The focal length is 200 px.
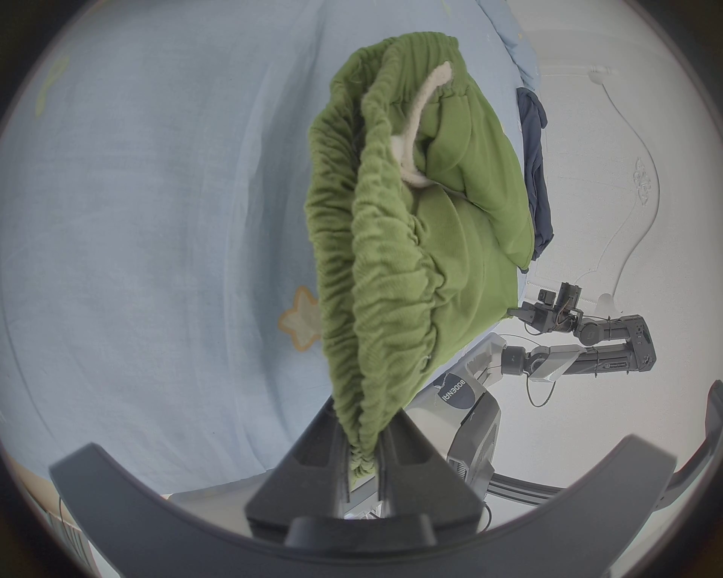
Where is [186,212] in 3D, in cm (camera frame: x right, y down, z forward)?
(-6.9, -3.0, 5.8)

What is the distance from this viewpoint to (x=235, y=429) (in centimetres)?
9.0

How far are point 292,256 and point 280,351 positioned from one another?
0.052 meters

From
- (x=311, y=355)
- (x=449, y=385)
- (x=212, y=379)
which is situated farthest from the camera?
(x=449, y=385)

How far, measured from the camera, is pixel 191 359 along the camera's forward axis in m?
0.070

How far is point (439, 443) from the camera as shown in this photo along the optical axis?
201mm

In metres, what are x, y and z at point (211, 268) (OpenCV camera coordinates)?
(-0.063, -0.009, 0.070)

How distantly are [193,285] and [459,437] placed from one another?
31.2cm

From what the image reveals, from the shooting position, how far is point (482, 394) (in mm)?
280

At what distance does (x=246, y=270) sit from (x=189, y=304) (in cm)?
3.0

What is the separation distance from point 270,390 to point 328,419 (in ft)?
0.187

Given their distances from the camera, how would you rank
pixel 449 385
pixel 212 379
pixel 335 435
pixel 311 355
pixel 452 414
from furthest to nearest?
pixel 449 385 → pixel 452 414 → pixel 311 355 → pixel 212 379 → pixel 335 435

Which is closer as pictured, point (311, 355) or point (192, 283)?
point (192, 283)

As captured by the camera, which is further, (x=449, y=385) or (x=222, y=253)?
(x=449, y=385)

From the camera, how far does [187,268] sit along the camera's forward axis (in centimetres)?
6.3

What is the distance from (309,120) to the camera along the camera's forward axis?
2.99 inches

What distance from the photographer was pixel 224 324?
0.258ft

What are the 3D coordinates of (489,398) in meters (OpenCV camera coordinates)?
(0.222, 0.189, 0.274)

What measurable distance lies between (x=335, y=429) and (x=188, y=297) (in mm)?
80

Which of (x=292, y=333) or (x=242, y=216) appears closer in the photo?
(x=242, y=216)

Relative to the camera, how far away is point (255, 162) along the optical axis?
6.9 cm

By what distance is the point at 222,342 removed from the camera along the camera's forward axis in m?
0.079

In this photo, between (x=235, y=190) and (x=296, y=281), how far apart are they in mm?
51
